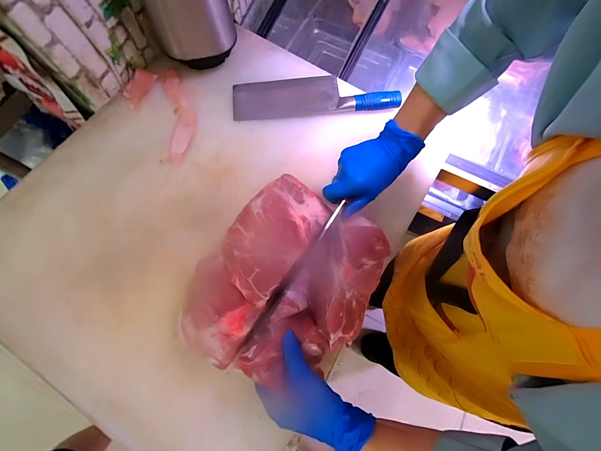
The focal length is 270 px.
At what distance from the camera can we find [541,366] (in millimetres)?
217

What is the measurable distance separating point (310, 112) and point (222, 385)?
1.646ft

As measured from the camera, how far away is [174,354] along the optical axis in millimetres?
427

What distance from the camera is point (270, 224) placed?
34.7 centimetres

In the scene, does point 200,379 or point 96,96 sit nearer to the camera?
point 200,379

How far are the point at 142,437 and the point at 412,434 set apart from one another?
0.349 meters

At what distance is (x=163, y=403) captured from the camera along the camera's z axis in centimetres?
39.5

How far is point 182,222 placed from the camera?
457mm

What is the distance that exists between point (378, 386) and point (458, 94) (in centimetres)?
117.4

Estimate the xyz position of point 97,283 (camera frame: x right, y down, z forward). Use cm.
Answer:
(-31.2, 8.9, 41.6)

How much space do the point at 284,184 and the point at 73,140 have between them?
410mm

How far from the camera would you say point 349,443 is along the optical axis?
270mm

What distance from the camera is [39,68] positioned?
16.68 inches

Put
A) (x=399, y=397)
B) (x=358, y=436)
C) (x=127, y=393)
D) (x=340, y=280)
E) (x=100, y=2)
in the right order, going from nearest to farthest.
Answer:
(x=358, y=436), (x=340, y=280), (x=127, y=393), (x=100, y=2), (x=399, y=397)

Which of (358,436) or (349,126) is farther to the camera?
(349,126)

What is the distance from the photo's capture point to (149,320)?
1.410 feet

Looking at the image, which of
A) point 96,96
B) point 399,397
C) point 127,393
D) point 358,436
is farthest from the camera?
point 399,397

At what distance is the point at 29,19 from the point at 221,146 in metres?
0.294

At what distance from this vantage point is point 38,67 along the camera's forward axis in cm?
42.3

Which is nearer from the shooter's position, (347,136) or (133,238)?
(133,238)

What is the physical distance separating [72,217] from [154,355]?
0.246m

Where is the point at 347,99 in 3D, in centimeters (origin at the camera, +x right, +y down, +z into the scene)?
(9.1, -24.0, 51.6)

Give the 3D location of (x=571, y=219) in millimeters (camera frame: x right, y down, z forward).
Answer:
(199, -4, 198)
